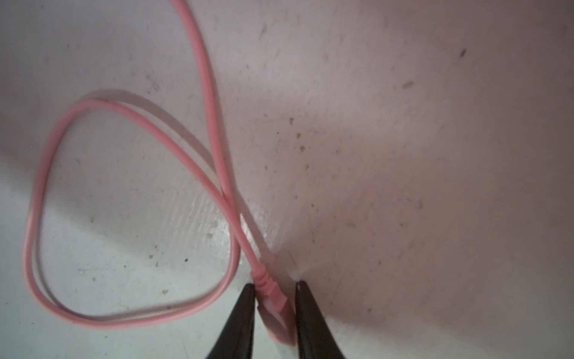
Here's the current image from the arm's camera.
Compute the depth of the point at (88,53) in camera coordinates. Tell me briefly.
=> The camera is 0.091 m from the point at (88,53).
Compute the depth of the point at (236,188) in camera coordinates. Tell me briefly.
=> The camera is 0.092 m from the point at (236,188).
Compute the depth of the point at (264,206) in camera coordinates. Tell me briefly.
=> The camera is 0.091 m from the point at (264,206).
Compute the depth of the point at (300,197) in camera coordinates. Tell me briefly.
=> The camera is 0.088 m from the point at (300,197).
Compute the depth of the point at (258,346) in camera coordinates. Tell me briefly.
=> The camera is 0.108 m from the point at (258,346).
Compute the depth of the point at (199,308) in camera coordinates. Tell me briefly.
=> The camera is 0.109 m from the point at (199,308).
